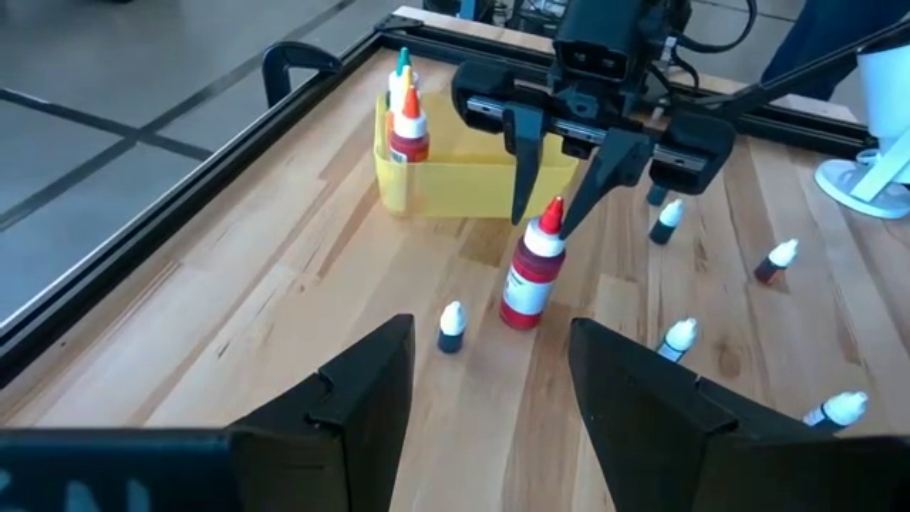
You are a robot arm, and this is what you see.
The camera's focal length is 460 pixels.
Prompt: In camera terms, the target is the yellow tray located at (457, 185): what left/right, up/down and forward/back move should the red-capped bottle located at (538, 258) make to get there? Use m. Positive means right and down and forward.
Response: [-0.056, -0.067, +0.108]

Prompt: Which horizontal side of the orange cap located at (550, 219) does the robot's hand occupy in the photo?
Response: left

